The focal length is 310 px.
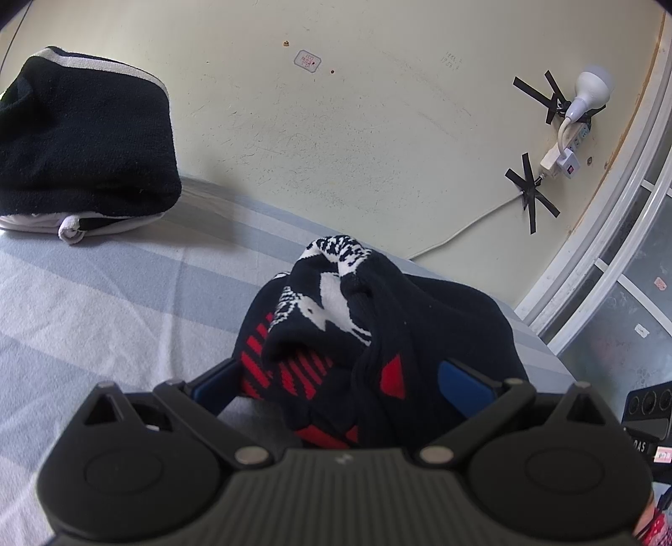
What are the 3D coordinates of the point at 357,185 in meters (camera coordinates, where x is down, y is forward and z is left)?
(-0.159, 0.461, -0.023)

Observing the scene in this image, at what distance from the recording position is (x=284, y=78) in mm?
342

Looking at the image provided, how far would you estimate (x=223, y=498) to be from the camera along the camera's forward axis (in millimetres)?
45

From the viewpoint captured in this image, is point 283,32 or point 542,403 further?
point 283,32

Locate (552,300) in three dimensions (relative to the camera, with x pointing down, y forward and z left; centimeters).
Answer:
(2.7, 70.4, -56.2)

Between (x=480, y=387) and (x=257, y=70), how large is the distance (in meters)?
0.424

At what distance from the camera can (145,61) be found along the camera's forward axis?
0.269 m

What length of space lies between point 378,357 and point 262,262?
0.581ft

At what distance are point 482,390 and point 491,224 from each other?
55.2cm

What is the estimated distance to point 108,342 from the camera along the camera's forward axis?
12.9 cm

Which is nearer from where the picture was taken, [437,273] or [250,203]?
[250,203]

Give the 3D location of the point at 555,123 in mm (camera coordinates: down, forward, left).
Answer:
(-336, 456, -430)

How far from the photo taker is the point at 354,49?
33.4 cm

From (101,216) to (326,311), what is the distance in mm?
177

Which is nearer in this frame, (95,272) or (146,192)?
(95,272)

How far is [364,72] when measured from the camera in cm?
35.8

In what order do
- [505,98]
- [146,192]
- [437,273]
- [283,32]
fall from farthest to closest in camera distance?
[437,273] > [505,98] > [283,32] > [146,192]

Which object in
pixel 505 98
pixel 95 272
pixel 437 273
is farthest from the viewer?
pixel 437 273

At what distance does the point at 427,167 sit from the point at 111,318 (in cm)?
47.4

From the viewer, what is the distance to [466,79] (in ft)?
1.268

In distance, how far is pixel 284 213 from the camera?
429 mm

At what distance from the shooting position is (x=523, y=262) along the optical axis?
0.659m

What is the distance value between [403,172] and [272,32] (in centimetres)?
29.1
